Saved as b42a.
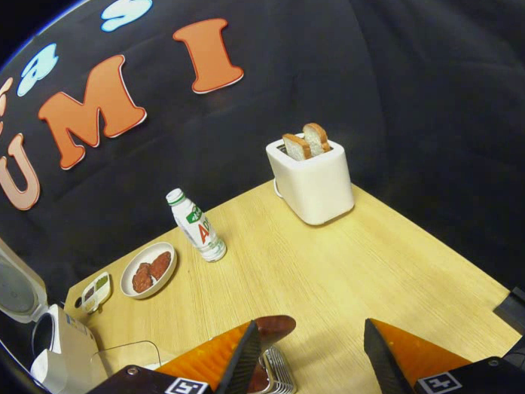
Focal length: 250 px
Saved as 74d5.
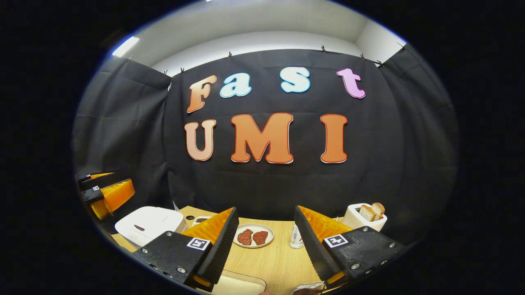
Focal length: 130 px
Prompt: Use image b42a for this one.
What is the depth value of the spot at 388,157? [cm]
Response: 84.8

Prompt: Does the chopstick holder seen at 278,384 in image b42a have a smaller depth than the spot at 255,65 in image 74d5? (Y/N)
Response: Y

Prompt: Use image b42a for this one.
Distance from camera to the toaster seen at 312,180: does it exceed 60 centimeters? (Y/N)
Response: N

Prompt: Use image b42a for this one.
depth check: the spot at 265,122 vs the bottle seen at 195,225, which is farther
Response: spot at 265,122

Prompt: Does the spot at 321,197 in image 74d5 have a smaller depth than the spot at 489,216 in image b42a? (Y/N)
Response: N

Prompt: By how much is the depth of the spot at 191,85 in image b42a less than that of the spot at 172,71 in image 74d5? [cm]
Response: 14.9

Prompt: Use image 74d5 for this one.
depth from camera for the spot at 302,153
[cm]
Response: 72.1

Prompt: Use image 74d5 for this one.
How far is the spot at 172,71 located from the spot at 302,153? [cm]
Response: 141.7

